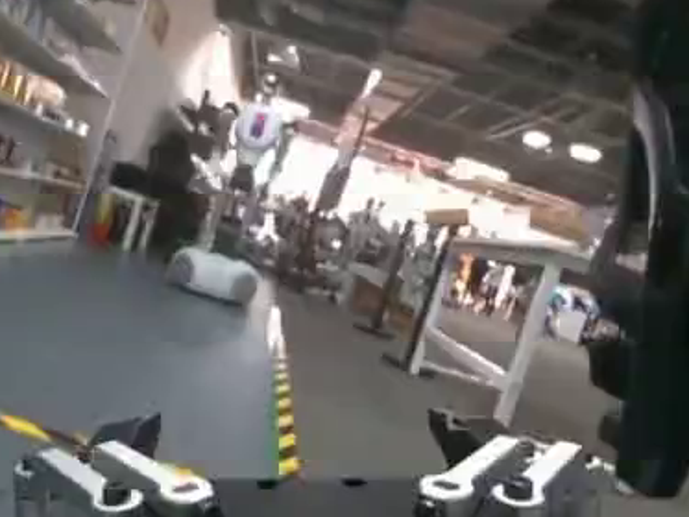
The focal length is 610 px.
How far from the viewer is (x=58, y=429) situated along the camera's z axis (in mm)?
1270

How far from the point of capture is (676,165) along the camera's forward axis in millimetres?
857

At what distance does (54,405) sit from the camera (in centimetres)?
139.4

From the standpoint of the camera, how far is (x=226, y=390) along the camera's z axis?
2.036m

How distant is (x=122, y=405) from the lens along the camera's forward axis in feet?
5.100

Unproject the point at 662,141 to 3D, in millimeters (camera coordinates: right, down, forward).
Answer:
(425, -158, 887)

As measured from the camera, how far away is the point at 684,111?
864mm

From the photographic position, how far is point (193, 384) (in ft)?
6.476

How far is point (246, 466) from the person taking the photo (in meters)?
1.435

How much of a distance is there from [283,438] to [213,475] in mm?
440

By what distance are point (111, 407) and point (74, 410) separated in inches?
4.80

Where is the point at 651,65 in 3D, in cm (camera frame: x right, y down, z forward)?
(42.6, -27.0, 92.2)

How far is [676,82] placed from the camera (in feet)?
2.878

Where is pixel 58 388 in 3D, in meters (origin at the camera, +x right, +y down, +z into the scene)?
(-0.750, 0.340, 1.509)
